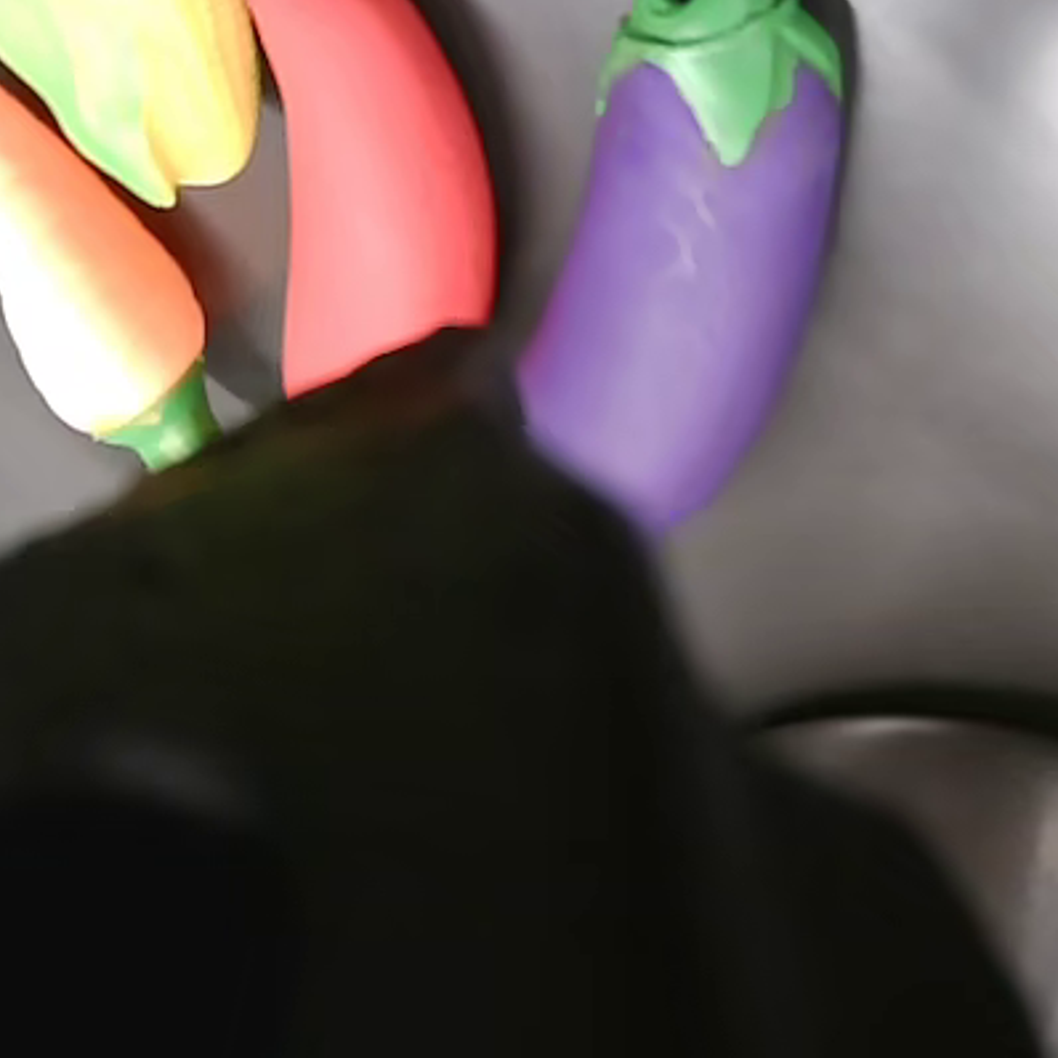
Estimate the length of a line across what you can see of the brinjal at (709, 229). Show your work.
Real size ≈ 3.9 cm
Edge pixels: (585, 195), (823, 262)
Size in the image = √((823 - 585)² + (262 - 195)²) = 247 px
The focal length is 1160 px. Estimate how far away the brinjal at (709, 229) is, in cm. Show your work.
Depth = focal length × real size / size in the image = 1160 × 3.9 / 247 = 18.3 cm
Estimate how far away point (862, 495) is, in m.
0.236
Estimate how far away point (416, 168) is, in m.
0.187
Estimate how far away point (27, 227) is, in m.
0.224
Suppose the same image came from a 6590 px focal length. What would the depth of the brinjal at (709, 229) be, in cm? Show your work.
Depth = focal length × real size / size in the image = 6590 × 3.9 / 247 = 104.1 cm
